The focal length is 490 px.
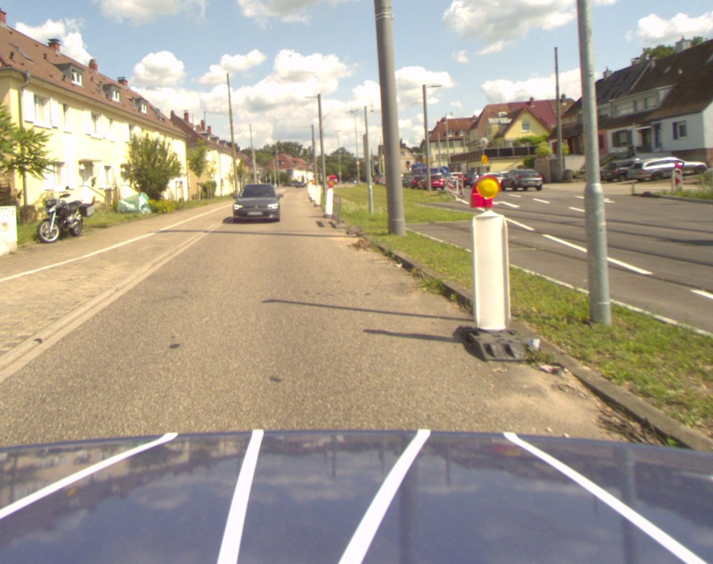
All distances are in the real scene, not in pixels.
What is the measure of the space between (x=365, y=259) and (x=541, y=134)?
64147 millimetres

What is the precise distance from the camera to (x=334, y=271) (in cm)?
876

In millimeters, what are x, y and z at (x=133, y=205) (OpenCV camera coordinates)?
(-11388, -3664, 23011)

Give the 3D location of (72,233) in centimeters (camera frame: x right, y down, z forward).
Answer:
(-834, -129, 1307)

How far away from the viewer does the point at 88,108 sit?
22.6 m

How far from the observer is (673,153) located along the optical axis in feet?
141

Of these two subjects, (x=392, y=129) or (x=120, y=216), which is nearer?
(x=392, y=129)

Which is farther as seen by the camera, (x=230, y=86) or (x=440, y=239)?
(x=230, y=86)

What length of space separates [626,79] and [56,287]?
191 ft

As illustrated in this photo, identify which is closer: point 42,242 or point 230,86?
point 42,242

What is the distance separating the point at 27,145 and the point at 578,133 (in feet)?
177

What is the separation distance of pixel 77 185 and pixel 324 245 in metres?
16.6

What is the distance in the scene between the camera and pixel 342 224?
57.7 ft

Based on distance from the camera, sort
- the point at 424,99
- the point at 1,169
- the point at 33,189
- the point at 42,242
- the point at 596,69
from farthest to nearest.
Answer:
the point at 424,99 → the point at 33,189 → the point at 1,169 → the point at 42,242 → the point at 596,69

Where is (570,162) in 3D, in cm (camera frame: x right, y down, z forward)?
(1861, -1109, 4776)

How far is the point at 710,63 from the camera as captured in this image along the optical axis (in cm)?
4168

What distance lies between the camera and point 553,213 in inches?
769

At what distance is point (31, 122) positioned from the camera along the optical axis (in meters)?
17.4

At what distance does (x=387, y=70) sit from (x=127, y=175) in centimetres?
1890

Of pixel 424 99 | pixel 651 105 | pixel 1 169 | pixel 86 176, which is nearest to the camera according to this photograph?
pixel 1 169

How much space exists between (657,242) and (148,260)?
10929 millimetres

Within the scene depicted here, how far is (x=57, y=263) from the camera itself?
966 centimetres

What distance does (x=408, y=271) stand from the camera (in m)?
8.72
